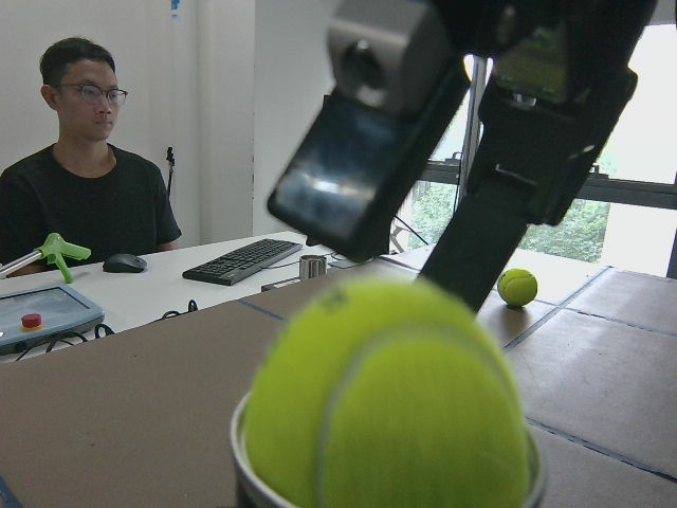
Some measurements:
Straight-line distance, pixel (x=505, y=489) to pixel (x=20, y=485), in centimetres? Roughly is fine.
39 centimeters
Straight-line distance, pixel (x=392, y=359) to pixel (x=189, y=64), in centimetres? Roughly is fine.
268 centimeters
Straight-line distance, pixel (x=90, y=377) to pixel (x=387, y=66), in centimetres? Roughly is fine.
53 centimeters
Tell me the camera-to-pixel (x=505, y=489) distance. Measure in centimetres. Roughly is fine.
16 centimeters
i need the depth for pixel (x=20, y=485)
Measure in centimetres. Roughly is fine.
38 centimeters
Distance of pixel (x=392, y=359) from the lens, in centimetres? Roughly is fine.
16 centimeters
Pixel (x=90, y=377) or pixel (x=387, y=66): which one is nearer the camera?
pixel (x=387, y=66)
